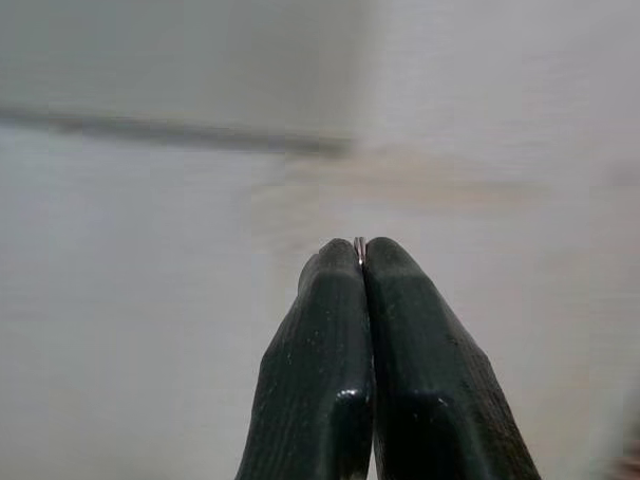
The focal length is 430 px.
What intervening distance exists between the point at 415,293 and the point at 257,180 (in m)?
0.244

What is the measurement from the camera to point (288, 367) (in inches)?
2.39

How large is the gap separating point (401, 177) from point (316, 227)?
0.238 ft

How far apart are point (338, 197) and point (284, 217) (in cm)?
4.2

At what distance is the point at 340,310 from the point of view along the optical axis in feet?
0.223

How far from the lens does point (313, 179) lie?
30.6 centimetres

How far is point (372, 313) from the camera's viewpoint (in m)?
0.072

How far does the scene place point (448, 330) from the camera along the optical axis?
0.065 meters

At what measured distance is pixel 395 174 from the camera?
31.2 centimetres

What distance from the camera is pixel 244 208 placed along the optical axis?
31.0 centimetres

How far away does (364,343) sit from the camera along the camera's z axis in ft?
0.214

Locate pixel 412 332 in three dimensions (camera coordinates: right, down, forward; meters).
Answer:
(0.014, 0.014, 0.064)

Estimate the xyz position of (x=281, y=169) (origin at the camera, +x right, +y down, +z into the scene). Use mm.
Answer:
(-27, -49, 301)

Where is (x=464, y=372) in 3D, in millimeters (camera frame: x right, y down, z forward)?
(20, 18, 60)

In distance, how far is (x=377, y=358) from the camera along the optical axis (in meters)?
0.066

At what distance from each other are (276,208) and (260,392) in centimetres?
25.7
